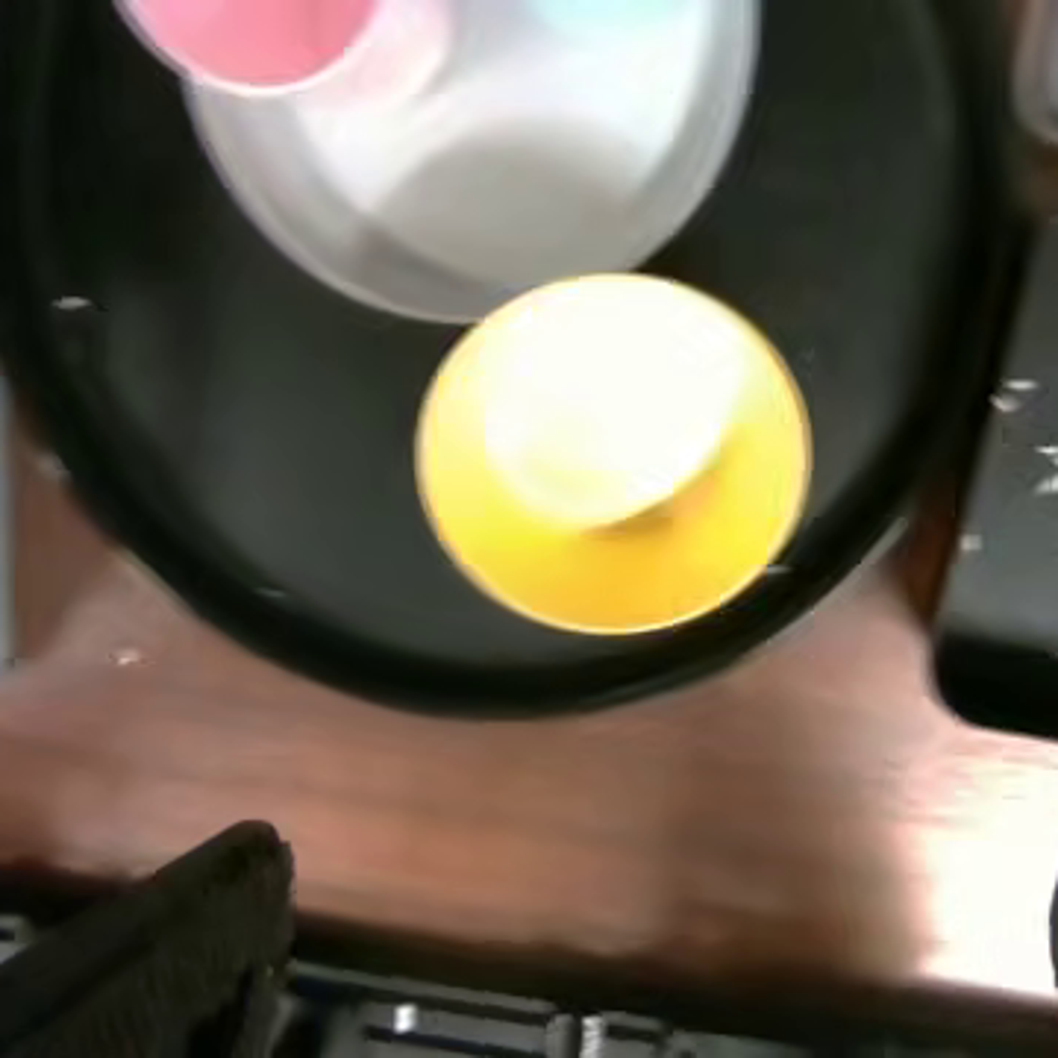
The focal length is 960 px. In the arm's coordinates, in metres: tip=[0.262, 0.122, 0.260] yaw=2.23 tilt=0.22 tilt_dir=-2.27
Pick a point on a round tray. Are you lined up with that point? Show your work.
Round tray: at (365, 565)
Where the gripper would land: (702, 472)
Error right in the image ~ -0.130 m
Error up in the image ~ -0.039 m
Image right, in the arm's axes = (cos(yaw), sin(yaw)) = (cos(2.23), sin(2.23)) = (-0.612, 0.790)
Image up, in the arm's axes = (-sin(yaw), cos(yaw)) = (-0.790, -0.612)
Move = error right * image right + error up * image up = -0.130 * (-0.612, 0.790) + (-0.039) * (-0.790, -0.612) = (0.110, -0.079) m
Goal = tip + move = (0.262, 0.122) + (0.110, -0.079) = (0.372, 0.043) m
Length of the move = sqrt(0.110**2 + (-0.079)**2) = 0.135 m
Lined up (within 0.02 m)? 0.135 >= 0.02, so no
